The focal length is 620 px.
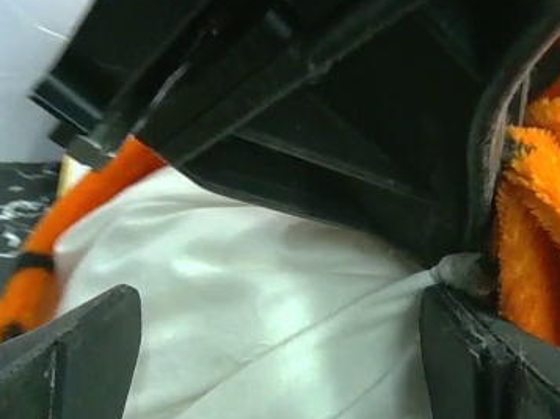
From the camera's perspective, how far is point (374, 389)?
0.134 m

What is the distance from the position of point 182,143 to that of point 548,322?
0.071 m

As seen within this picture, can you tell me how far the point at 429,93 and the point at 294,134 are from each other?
0.025m

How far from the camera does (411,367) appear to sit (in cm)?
13.4

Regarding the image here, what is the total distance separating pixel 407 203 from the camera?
0.411 feet

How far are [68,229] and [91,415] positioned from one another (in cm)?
13.0

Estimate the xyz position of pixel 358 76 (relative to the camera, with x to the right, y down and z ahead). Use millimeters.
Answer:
(13, -21, 99)

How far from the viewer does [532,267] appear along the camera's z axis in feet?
0.354

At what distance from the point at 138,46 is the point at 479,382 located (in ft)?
0.238

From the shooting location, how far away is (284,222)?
0.163m

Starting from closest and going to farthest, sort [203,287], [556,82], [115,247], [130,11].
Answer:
[130,11], [556,82], [203,287], [115,247]

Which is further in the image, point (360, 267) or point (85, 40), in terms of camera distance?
point (360, 267)

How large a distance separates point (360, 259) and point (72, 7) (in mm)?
512

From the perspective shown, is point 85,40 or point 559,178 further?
point 559,178

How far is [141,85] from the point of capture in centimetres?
9.9

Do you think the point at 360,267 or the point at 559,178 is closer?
the point at 559,178

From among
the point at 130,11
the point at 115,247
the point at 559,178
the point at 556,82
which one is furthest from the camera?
the point at 115,247

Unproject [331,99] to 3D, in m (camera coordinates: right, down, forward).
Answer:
(0.009, -0.019, 0.108)

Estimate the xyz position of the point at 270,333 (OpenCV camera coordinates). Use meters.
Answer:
(-0.002, 0.029, 0.146)

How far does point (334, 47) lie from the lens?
0.254 ft

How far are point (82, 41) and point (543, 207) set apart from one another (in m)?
0.080

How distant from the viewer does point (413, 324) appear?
0.138 meters

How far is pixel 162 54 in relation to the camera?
0.087 m
